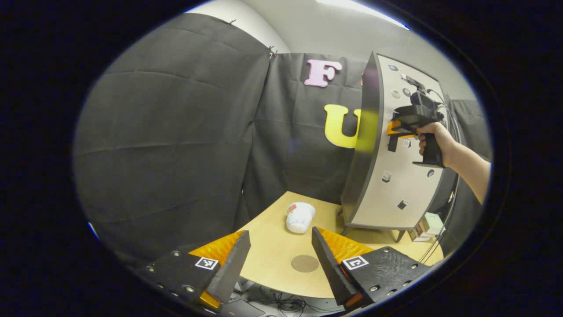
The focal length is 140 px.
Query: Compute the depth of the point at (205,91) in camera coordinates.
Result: 59.6 cm
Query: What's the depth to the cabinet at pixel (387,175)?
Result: 38.1 cm
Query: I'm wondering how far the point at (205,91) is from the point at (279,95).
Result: 56.1 cm
